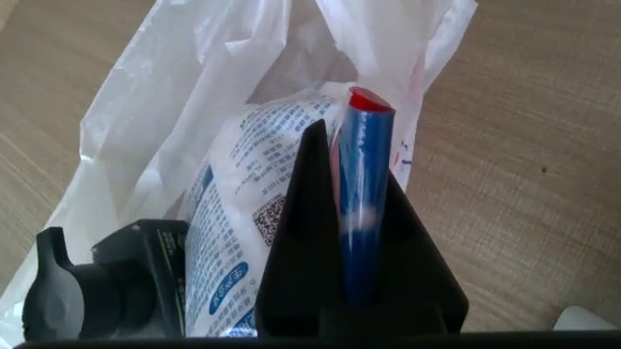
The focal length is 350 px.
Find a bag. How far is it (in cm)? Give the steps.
Position in the image: (257, 31)
Edges: (80, 125), (462, 35)
Apparent span = √((462 − 80)² + (125 − 35)²) = 392 px
Actual span ≈ 27.8 cm
Depth = focal length × actual span ÷ apparent span = 350 × 27.8 ÷ 392 = 24.8 cm
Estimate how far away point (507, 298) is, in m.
0.189
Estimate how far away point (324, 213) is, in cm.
8.5
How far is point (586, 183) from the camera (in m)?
0.189
